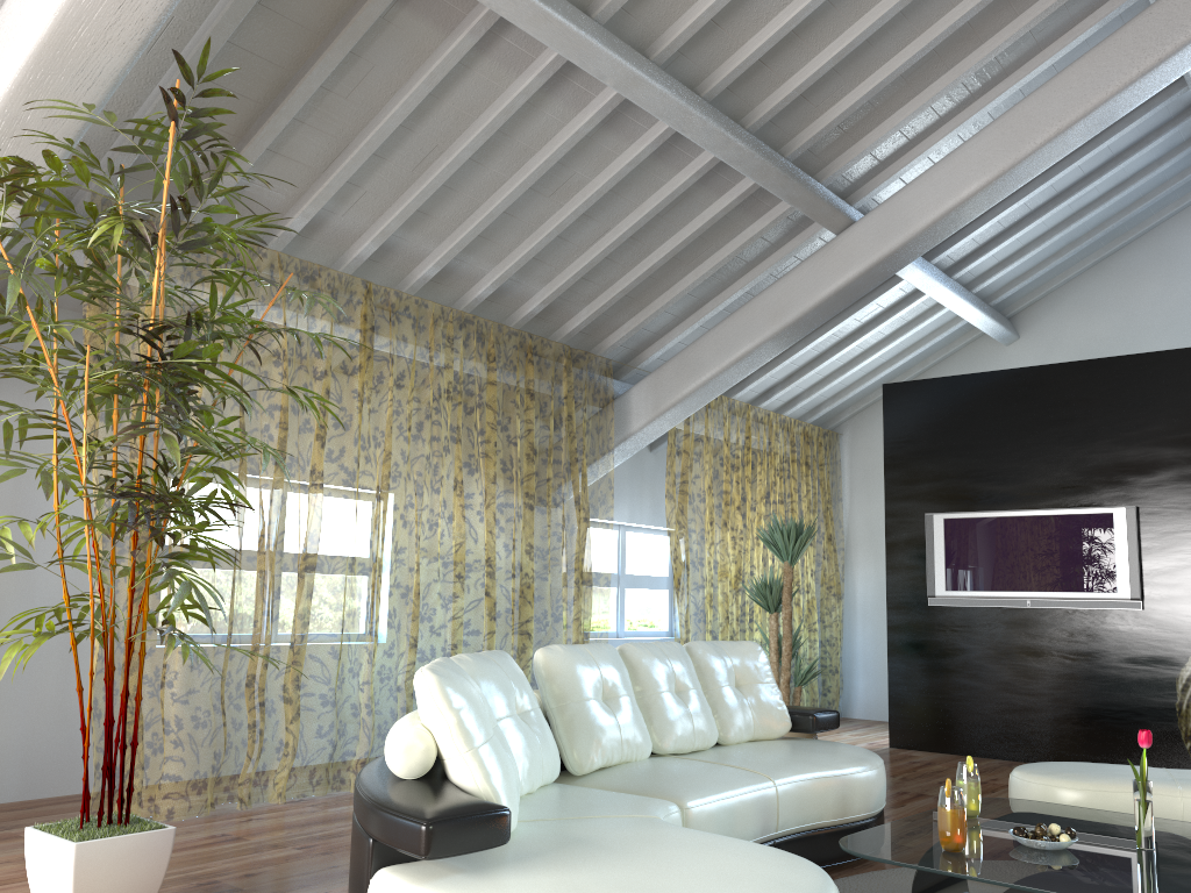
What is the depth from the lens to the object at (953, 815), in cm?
279.1
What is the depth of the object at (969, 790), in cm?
325.2
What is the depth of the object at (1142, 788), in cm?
288.9
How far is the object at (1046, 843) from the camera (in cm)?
286.3
